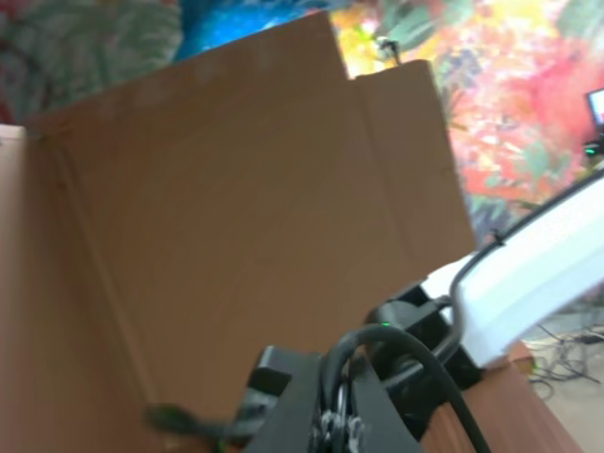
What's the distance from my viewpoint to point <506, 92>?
Around 230.5 centimeters.
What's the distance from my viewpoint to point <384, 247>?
Around 83.0 centimeters.
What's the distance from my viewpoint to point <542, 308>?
Around 25.0 centimeters.
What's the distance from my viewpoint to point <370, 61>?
Around 248.1 centimeters.
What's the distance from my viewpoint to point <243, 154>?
Around 85.8 centimeters.
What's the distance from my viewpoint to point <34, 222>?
Around 84.9 centimeters.
